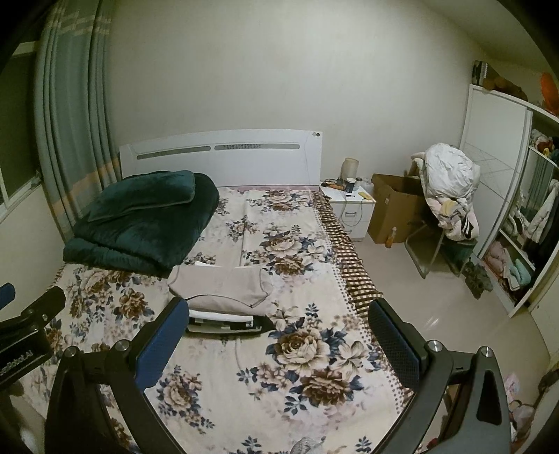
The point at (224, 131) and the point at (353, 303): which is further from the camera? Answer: point at (224, 131)
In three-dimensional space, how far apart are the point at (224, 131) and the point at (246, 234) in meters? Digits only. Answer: 0.93
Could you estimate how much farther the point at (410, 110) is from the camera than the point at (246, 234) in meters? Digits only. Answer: 0.36
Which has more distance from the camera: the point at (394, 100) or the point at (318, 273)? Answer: point at (394, 100)
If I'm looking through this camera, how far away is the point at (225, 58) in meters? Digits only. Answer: 1.24
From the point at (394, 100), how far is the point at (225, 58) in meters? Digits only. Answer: 1.51
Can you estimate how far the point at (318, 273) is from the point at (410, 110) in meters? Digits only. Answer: 1.87
